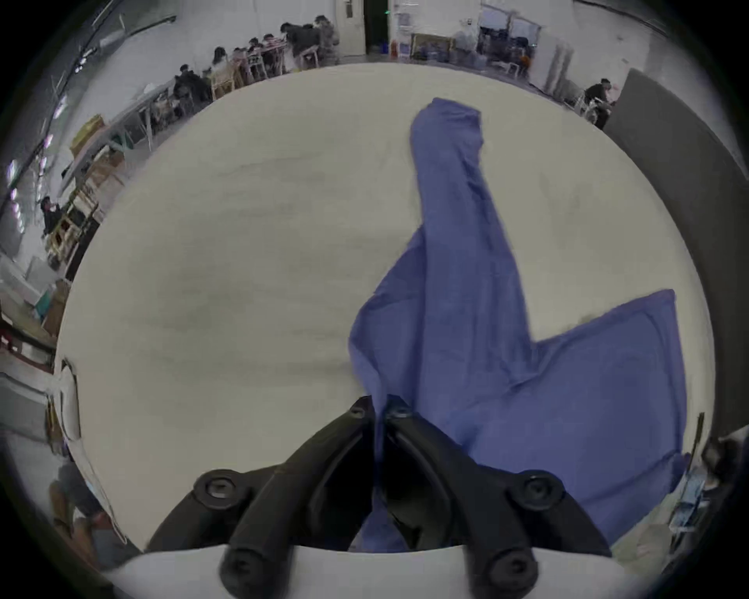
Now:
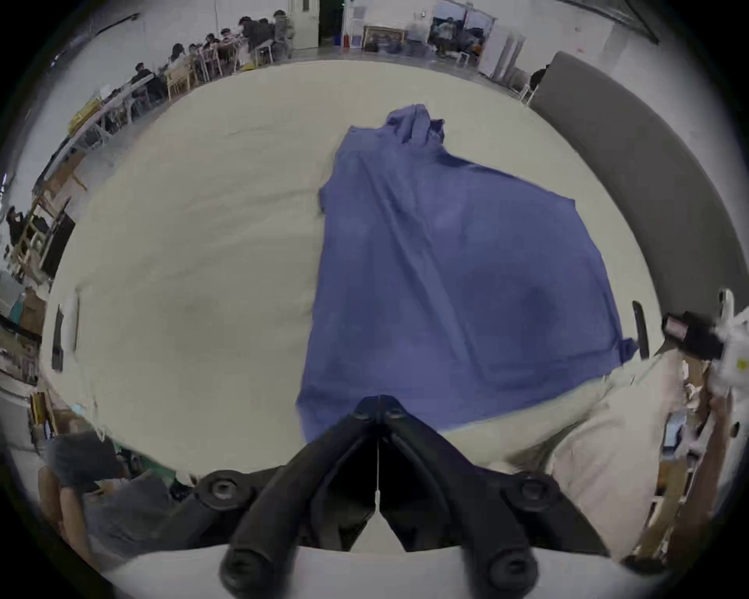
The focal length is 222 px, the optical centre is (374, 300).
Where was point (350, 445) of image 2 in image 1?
on the gripper
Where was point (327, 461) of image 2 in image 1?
on the gripper
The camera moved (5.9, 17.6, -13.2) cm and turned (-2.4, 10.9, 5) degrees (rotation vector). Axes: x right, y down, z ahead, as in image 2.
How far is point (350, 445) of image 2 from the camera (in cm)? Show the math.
In image 1: it moves with the camera, so can't triangulate
Depth ≈ 9.9 cm
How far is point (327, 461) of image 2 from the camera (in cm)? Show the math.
In image 1: it moves with the camera, so can't triangulate
Depth ≈ 9.6 cm
